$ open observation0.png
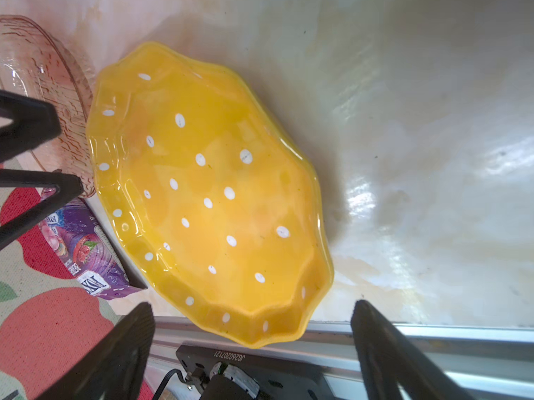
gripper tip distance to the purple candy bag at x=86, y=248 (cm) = 25.5
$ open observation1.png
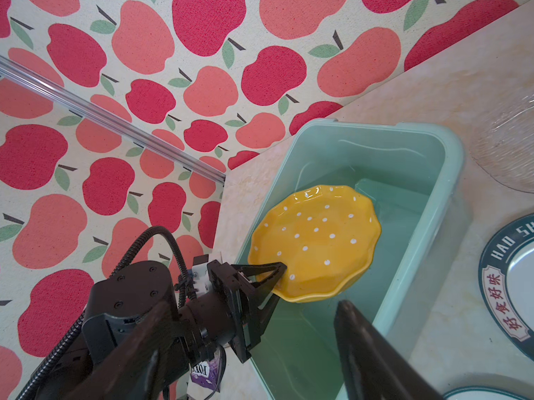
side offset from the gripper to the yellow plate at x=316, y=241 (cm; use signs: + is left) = -10.0
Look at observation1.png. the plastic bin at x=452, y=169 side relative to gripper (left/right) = right
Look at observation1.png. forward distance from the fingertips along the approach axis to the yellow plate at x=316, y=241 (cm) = 21.5
